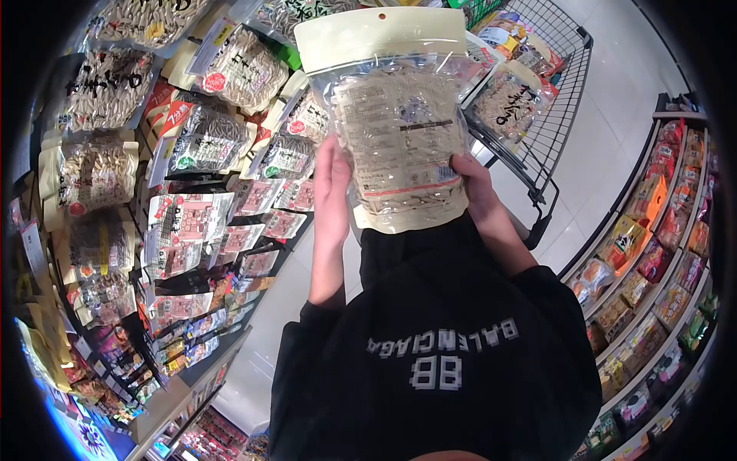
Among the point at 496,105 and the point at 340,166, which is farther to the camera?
the point at 496,105

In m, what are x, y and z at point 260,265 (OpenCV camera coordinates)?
(-0.685, 0.156, 1.390)

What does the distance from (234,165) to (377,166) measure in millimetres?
505

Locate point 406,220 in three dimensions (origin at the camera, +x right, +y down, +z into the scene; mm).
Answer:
(51, -27, 309)

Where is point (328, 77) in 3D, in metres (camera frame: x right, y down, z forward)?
(-0.045, -0.184, 0.217)

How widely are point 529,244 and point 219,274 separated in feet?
4.114

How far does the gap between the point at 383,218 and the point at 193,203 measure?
50.0 centimetres

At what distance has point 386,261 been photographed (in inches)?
19.04

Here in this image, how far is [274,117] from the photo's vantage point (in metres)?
0.546

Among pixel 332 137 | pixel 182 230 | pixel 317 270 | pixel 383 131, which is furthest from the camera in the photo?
pixel 182 230

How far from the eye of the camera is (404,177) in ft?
0.892

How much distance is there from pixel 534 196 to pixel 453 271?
29.5 centimetres

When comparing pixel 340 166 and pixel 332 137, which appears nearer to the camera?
pixel 340 166

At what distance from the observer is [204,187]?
522 millimetres

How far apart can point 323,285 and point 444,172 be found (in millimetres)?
232

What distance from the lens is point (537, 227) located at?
41.7 cm

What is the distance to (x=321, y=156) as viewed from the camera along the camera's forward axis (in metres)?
0.278

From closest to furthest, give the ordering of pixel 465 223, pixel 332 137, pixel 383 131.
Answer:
1. pixel 383 131
2. pixel 332 137
3. pixel 465 223

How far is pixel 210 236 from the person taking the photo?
1.926 ft

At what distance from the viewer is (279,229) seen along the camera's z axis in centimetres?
113.2

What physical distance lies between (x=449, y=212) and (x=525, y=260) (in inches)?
6.75

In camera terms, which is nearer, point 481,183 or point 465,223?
point 481,183

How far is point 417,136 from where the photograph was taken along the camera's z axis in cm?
24.2
